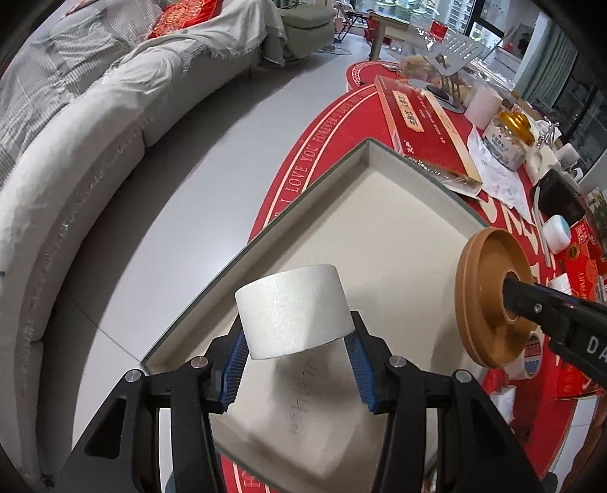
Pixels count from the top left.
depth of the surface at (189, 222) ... 70 cm.
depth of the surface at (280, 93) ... 106 cm.
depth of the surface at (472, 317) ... 9 cm.
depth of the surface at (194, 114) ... 93 cm.
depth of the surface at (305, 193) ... 18 cm.
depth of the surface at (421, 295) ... 18 cm.
